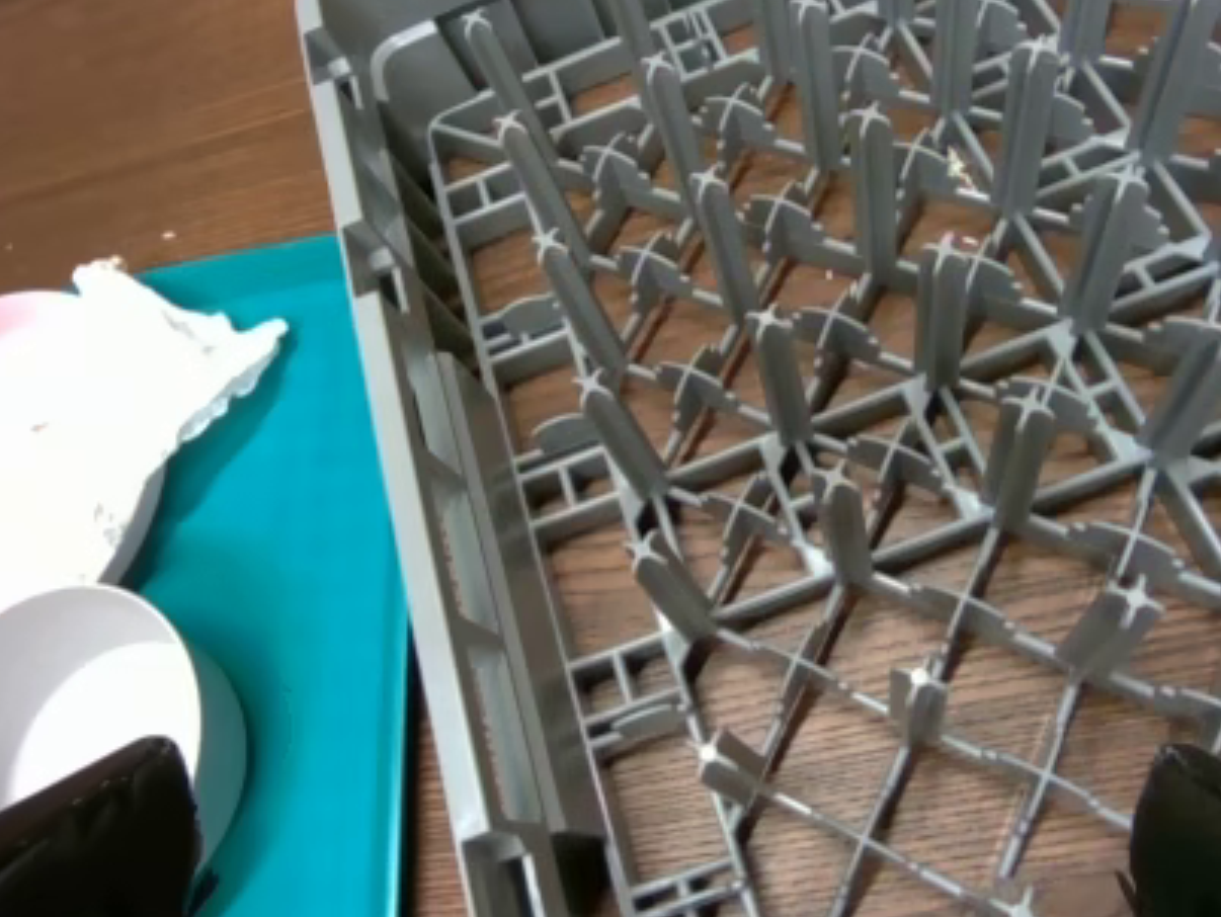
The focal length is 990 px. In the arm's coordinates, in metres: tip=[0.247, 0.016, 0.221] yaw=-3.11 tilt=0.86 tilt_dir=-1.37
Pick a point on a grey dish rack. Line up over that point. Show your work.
Grey dish rack: pixel (1064, 347)
Where the gripper would land: (810, 842)
Gap right in the picture ≈ 0.094 m
Gap up in the picture ≈ 0.153 m
Picture right, in the arm's axes = (cos(yaw), sin(yaw)) = (cos(-3.11), sin(-3.11)) = (-1.000, -0.032)
Picture up, in the arm's axes = (-sin(yaw), cos(yaw)) = (0.032, -1.000)
Move = gap right · picture right + gap up · picture up = 0.094 · (-1.000, -0.032) + 0.153 · (0.032, -1.000) = (-0.089, -0.156) m
Goal = tip + move = (0.247, 0.016) + (-0.089, -0.156) = (0.158, -0.140) m
Length of the move = √((-0.089)² + (-0.156)²) = 0.180 m
Lined up before moving (within 0.02 m)? 0.180 ≥ 0.02, so no
